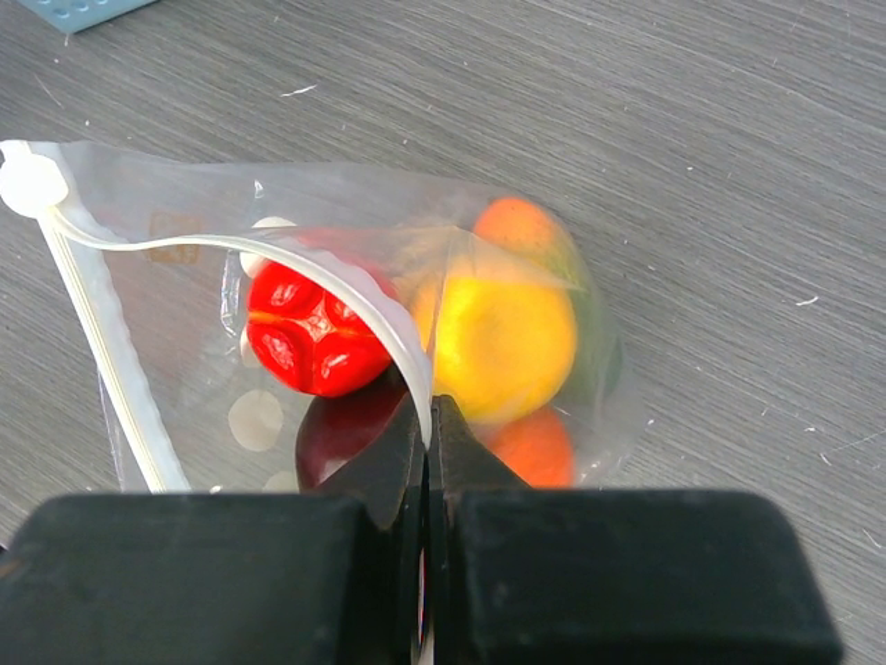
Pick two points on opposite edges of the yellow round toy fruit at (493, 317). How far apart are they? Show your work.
True size ≈ 6.8 cm
Endpoints: (477, 260), (522, 415)
Size in the image = √((522 − 477)² + (415 − 260)²) = 161 px
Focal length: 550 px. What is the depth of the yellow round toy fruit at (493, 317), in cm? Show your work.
Distance = focal length × true size / size in the image = 550 × 6.8 / 161 = 23.2 cm
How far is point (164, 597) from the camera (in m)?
0.031
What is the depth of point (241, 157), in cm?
36.7
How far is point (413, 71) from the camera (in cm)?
35.3
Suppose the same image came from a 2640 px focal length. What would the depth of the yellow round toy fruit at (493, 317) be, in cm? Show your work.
Distance = focal length × true size / size in the image = 2640 × 6.8 / 161 = 111.5 cm
